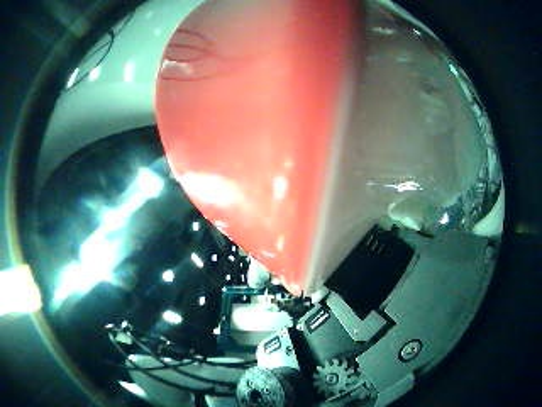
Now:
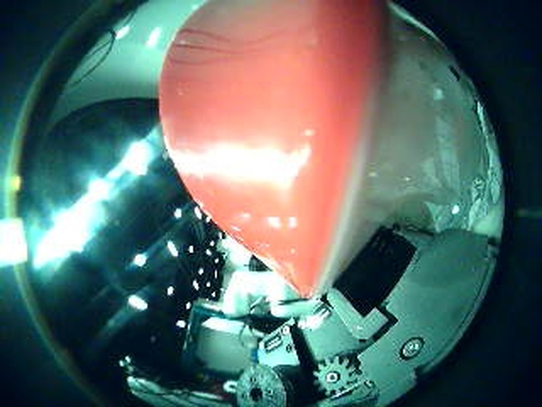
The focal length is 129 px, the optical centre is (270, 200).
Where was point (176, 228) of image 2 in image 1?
[197, 240]
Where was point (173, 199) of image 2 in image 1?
[189, 213]
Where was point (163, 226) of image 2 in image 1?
[185, 240]
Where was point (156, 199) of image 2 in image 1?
[173, 217]
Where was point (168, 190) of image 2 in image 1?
[182, 207]
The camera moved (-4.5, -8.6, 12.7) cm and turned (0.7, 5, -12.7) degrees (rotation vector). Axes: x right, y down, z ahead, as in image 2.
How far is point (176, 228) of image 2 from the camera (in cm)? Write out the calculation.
In image 1: (197, 240)
Lens distortion: too large to triangulate
Estimated depth ≈ 325.3 cm
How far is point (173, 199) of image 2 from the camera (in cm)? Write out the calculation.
In image 1: (189, 213)
Lens distortion: too large to triangulate
Estimated depth ≈ 307.4 cm
